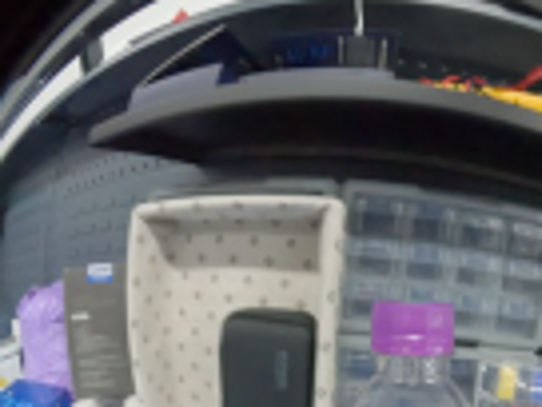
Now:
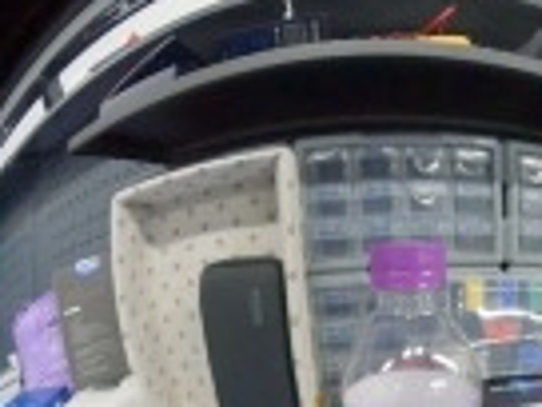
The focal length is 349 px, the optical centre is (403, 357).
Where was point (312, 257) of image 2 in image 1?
[346, 314]
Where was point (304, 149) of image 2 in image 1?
[355, 194]
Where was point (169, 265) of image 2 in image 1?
[189, 291]
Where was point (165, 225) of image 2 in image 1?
[189, 246]
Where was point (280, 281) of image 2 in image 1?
[311, 346]
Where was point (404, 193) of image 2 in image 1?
[454, 262]
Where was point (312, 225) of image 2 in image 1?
[351, 281]
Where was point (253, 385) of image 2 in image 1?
out of view
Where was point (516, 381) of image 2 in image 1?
out of view
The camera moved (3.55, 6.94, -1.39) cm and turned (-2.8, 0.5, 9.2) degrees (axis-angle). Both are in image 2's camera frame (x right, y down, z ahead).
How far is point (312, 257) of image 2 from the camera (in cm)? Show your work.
Match in image 1: (346, 314)
Lens distortion: too large to triangulate
Depth by eye ≈ 43.3 cm
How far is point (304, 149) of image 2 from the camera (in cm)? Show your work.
Match in image 1: (355, 194)
Lens distortion: too large to triangulate
Depth by eye ≈ 37.5 cm
